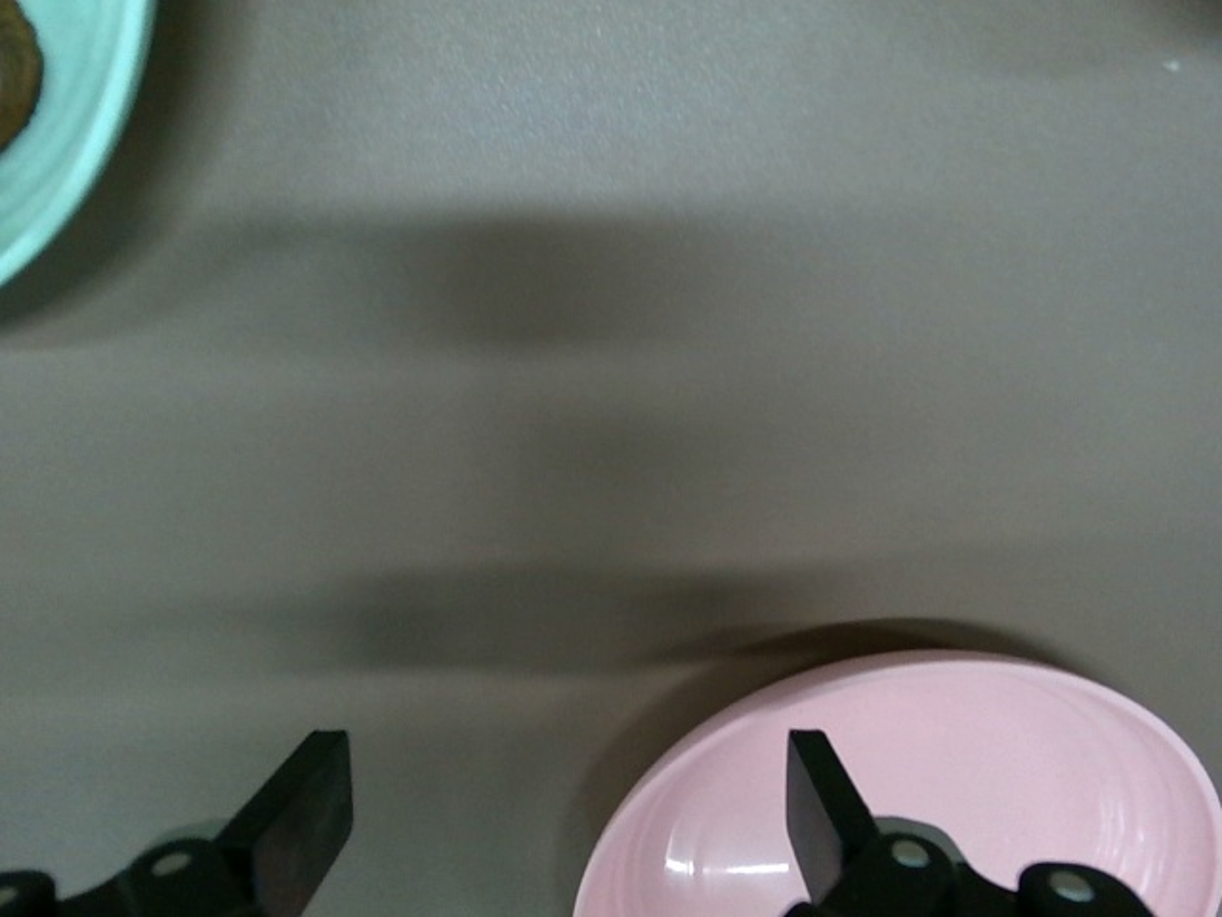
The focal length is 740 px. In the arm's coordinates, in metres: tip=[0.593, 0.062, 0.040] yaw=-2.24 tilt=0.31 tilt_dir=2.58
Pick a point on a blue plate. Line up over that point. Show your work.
Blue plate: at (90, 39)
Going straight down, the gripper lands at: (573, 623)
Offset right in the image ≈ -0.087 m
Offset up in the image ≈ 0.144 m
Image right, in the arm's axes = (cos(yaw), sin(yaw)) = (cos(-2.24), sin(-2.24)) = (-0.620, -0.784)
Image up, in the arm's axes = (-sin(yaw), cos(yaw)) = (0.784, -0.620)
Move = offset right · image right + offset up · image up = -0.087 · (-0.620, -0.784) + 0.144 · (0.784, -0.620) = (0.167, -0.021) m
New position = tip + move = (0.593, 0.062) + (0.167, -0.021) = (0.760, 0.041) m
Length of the move = √(0.167² + (-0.021)²) = 0.168 m
Already lined up (within 0.02 m)? 0.168 ≥ 0.02, so no
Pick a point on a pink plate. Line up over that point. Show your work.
Pink plate: at (1016, 755)
Going straight down, the gripper lands at: (573, 623)
Offset right in the image ≈ 0.136 m
Offset up in the image ≈ -0.053 m
Image right, in the arm's axes = (cos(yaw), sin(yaw)) = (cos(-2.24), sin(-2.24)) = (-0.620, -0.784)
Image up, in the arm's axes = (-sin(yaw), cos(yaw)) = (0.784, -0.620)
Move = offset right · image right + offset up · image up = 0.136 · (-0.620, -0.784) + (-0.053) · (0.784, -0.620) = (-0.126, -0.074) m
New position = tip + move = (0.593, 0.062) + (-0.126, -0.074) = (0.467, -0.012) m
Length of the move = √((-0.126)² + (-0.074)²) = 0.146 m
Already lined up (within 0.02 m)? 0.146 ≥ 0.02, so no
